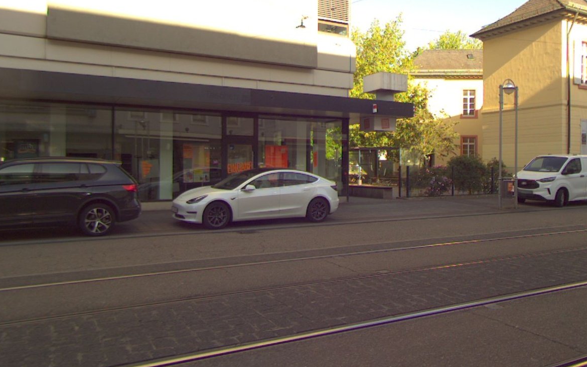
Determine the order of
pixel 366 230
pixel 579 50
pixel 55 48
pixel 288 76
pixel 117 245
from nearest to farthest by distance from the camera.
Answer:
pixel 117 245, pixel 366 230, pixel 55 48, pixel 288 76, pixel 579 50

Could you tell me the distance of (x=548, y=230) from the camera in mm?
9619

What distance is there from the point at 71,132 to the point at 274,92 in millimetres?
7673

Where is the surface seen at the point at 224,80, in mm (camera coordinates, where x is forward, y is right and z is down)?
(16919, -2335, -3363)

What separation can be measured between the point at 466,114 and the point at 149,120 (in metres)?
31.1

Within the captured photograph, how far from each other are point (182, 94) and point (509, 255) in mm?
10163

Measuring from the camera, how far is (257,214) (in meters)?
13.0

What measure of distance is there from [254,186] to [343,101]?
5469 millimetres

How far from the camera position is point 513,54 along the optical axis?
26764mm

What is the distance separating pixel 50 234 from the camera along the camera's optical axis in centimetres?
1098

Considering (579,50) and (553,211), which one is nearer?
(553,211)

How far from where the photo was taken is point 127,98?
15.2 m

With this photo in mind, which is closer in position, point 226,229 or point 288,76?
point 226,229

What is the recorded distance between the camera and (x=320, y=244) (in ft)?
27.5

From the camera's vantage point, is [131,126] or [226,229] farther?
[131,126]

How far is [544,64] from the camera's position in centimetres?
2498

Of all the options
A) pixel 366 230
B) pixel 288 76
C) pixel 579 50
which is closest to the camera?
pixel 366 230

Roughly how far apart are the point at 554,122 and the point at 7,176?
2385cm

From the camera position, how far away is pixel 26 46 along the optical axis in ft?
46.9

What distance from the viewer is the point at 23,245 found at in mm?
9663

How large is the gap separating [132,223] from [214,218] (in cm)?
194

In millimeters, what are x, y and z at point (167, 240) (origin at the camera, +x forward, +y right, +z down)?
(9898, -2421, 1065)

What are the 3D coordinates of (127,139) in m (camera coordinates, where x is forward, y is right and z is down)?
(18.70, -6.08, -1.56)
